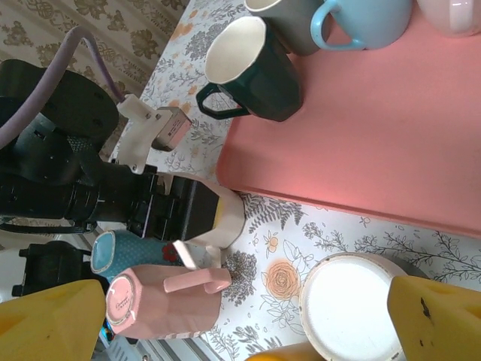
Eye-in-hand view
If the end effector should aim straight at the pink mug located at (169, 301), what in-plane move is needed?
A. left 7.5 centimeters, then down 16.8 centimeters
B. right 7.5 centimeters, then down 16.8 centimeters
C. left 7.5 centimeters, then up 16.8 centimeters
D. right 7.5 centimeters, then up 16.8 centimeters
A.
How far should I advance the hand so its fingertips are level with the pink mug located at (169, 301)?
A. 8.3 centimeters
B. 15.0 centimeters
B.
